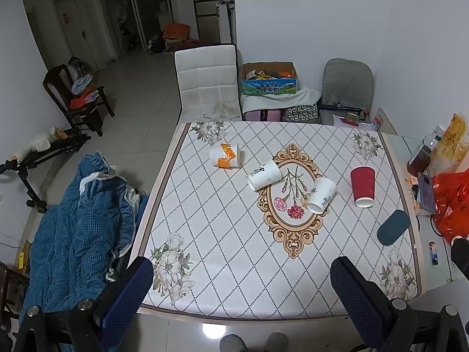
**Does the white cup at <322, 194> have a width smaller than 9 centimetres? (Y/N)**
Y

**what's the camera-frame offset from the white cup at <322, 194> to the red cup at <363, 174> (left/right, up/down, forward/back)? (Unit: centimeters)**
right by 15.6 centimetres / up by 6.1 centimetres / forward by 1.8 centimetres

